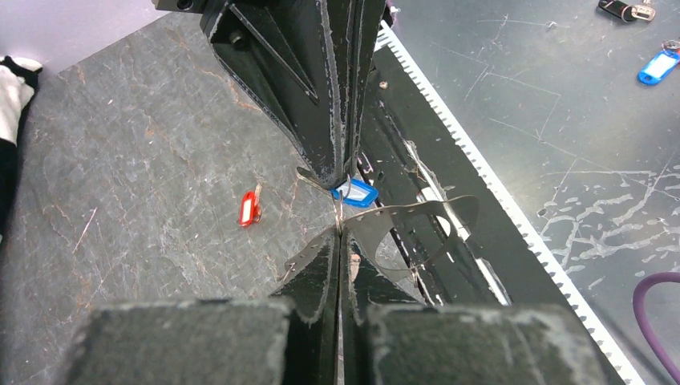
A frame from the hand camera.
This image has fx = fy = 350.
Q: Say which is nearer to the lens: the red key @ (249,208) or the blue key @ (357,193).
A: The blue key
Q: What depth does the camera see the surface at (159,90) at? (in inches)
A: 22.4 in
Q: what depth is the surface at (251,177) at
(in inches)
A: 18.0 in
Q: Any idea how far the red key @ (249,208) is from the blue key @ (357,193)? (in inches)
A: 11.7 in
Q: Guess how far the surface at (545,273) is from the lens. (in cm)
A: 33.2 cm
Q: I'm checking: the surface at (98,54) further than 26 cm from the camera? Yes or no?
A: Yes
